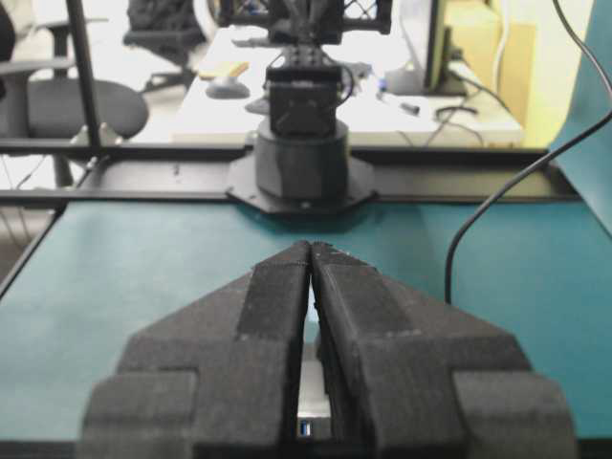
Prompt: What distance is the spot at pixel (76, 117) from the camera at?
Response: 174.8 centimetres

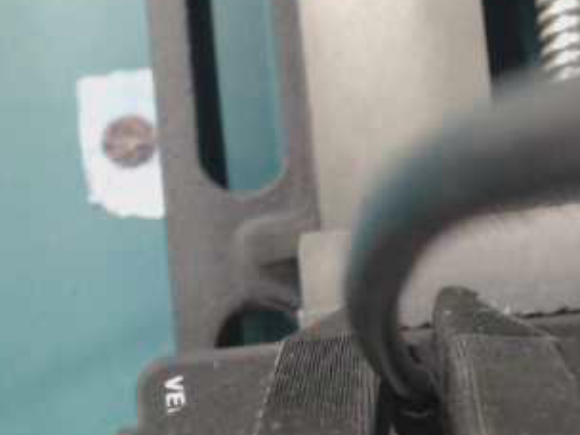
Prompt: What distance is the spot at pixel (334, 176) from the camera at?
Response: 22.1 centimetres

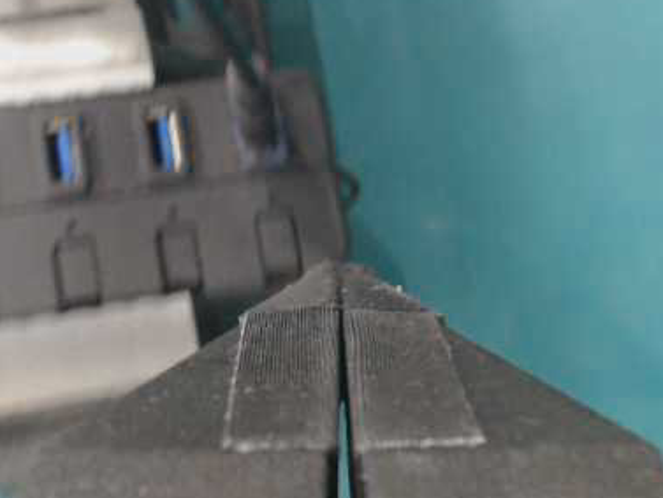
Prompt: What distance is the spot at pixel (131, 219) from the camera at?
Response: 23.3 centimetres

